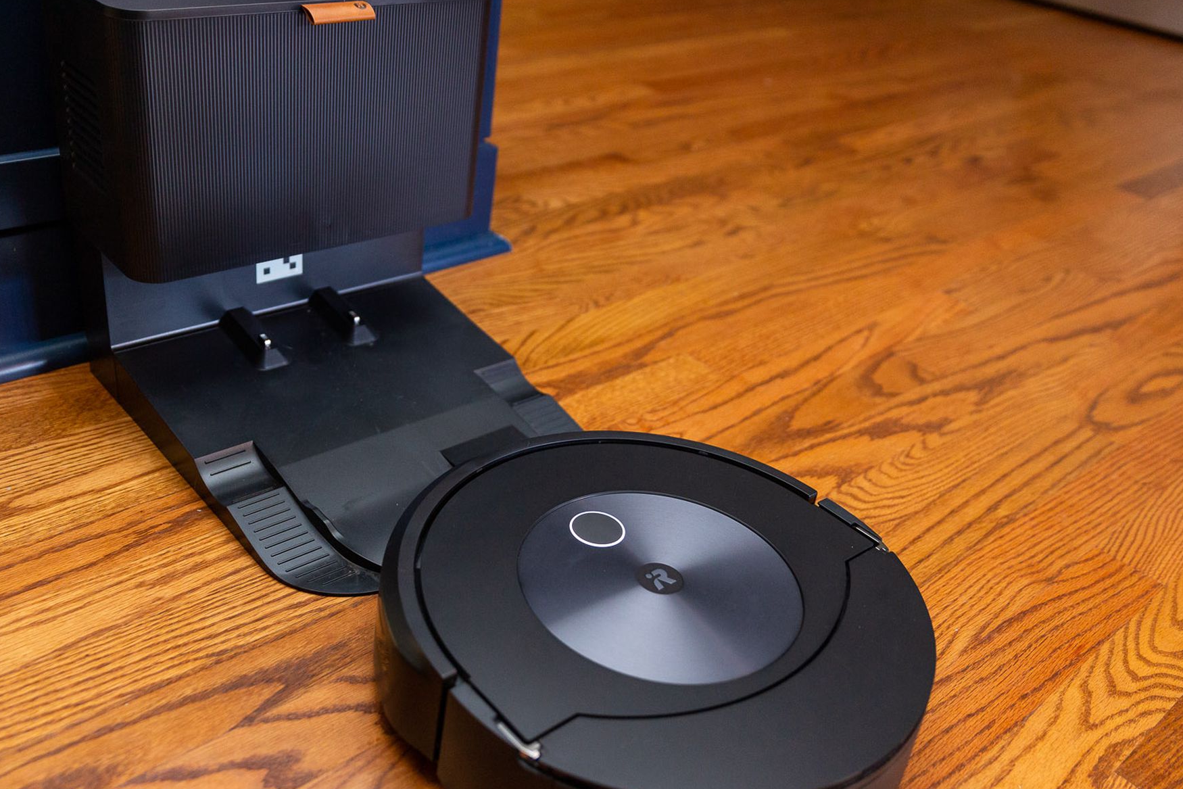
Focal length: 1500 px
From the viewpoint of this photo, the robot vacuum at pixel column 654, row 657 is 899 millimetres away.
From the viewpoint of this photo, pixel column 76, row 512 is 1136 millimetres away.
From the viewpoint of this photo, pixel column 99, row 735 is 952 millimetres away.
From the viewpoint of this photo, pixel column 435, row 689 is 890 millimetres away.
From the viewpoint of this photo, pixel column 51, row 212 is 1243 millimetres away.
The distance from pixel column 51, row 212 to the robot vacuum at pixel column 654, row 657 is 662 millimetres.
